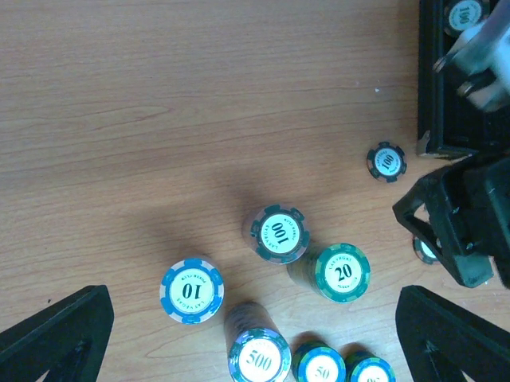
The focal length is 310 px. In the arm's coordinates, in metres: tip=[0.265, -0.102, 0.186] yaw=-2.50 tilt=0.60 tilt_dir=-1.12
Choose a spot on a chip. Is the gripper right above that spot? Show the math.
Chip: at (192, 288)
Spot straight below the gripper: (227, 263)
Gap right in the image ≈ -0.025 m
Gap up in the image ≈ -0.010 m
Image right, in the arm's axes = (cos(yaw), sin(yaw)) = (cos(-2.50), sin(-2.50)) = (-0.801, -0.598)
Image up, in the arm's axes = (-sin(yaw), cos(yaw)) = (0.598, -0.801)
Move = gap right × image right + gap up × image up = -0.025 × (-0.801, -0.598) + (-0.010) × (0.598, -0.801) = (0.014, 0.023) m
New position = tip + move = (0.265, -0.102) + (0.014, 0.023) = (0.279, -0.079) m
Length of the move = √(0.014² + 0.023²) = 0.027 m
Lined up (within 0.02 m)? 0.027 ≥ 0.02, so no
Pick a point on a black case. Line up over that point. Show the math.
Black case: at (463, 130)
Spot straight below the gripper: (227, 263)
Gap right in the image ≈ 0.224 m
Gap up in the image ≈ 0.124 m
Image right, in the arm's axes = (cos(yaw), sin(yaw)) = (cos(-2.50), sin(-2.50)) = (-0.801, -0.598)
Image up, in the arm's axes = (-sin(yaw), cos(yaw)) = (0.598, -0.801)
Move = gap right × image right + gap up × image up = 0.224 × (-0.801, -0.598) + 0.124 × (0.598, -0.801) = (-0.105, -0.233) m
New position = tip + move = (0.265, -0.102) + (-0.105, -0.233) = (0.160, -0.335) m
Length of the move = √((-0.105)² + (-0.233)²) = 0.256 m
Lined up already (within 0.02 m)? 0.256 ≥ 0.02, so no
